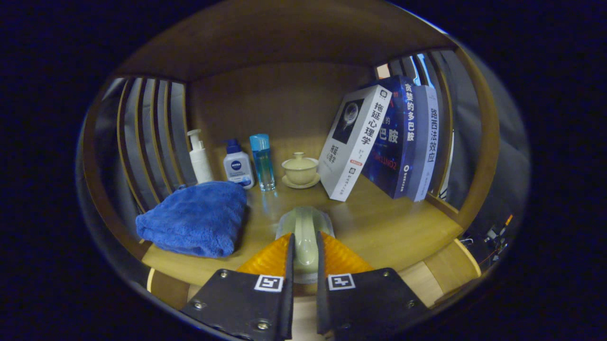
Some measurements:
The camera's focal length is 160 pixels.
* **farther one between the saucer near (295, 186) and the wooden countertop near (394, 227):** The saucer
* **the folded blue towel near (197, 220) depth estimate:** 150 mm
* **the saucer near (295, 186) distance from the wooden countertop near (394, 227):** 215 mm
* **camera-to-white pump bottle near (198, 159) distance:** 298 mm
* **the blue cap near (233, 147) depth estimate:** 312 mm
